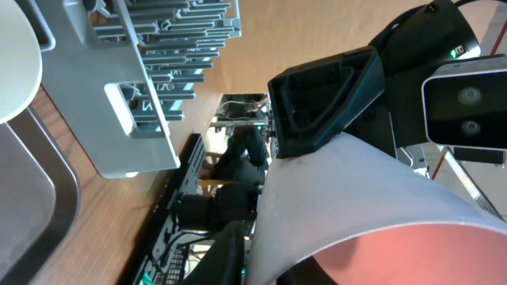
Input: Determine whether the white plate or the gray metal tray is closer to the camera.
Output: the white plate
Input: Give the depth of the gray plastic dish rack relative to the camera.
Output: 8.8 inches
